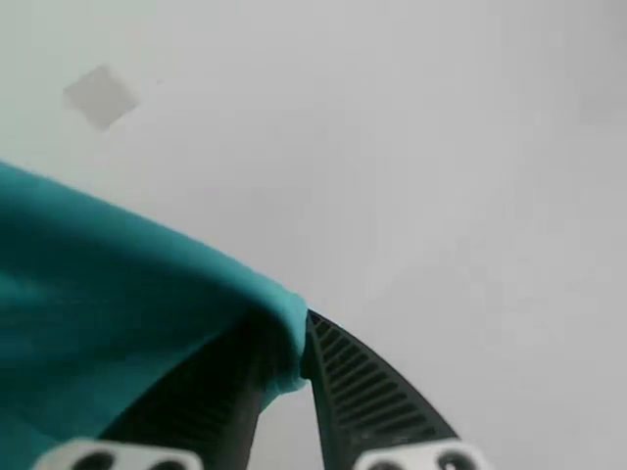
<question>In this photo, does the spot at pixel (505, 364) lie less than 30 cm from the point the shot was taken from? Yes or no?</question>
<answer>no</answer>
